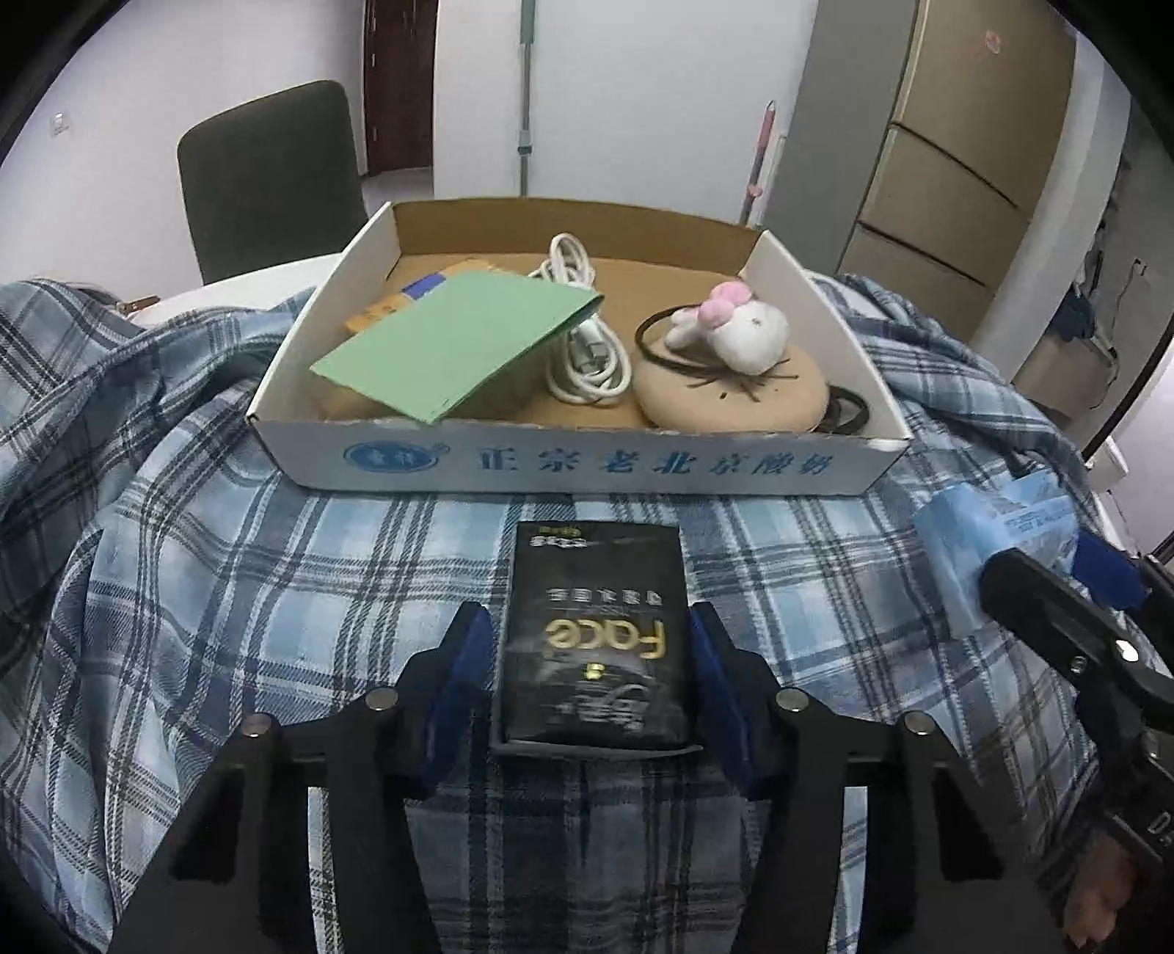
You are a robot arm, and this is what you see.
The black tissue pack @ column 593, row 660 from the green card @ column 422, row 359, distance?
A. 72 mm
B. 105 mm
B

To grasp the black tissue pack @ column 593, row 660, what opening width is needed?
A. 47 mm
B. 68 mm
A

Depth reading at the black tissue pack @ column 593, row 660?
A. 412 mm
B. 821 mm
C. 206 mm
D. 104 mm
D

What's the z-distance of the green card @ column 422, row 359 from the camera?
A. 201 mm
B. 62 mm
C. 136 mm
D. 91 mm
C

